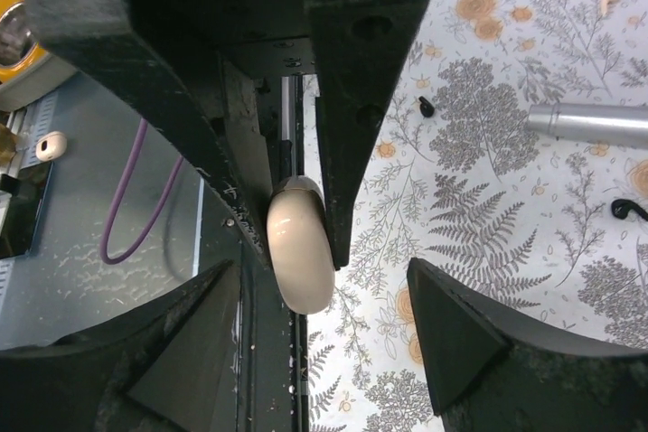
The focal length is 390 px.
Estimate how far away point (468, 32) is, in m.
0.46
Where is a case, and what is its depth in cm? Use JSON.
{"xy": [299, 256], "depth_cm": 14.3}
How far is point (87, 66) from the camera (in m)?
0.08
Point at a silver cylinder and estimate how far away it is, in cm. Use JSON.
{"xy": [615, 125], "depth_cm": 34.2}
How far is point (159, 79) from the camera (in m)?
0.09
